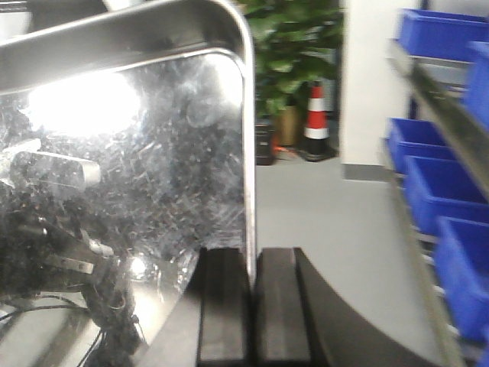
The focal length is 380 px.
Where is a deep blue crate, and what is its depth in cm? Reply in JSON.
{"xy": [469, 310], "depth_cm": 93.7}
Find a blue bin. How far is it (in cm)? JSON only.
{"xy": [430, 34], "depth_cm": 140.2}
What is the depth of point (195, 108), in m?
0.158
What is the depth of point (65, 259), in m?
0.172
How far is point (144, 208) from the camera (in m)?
0.162
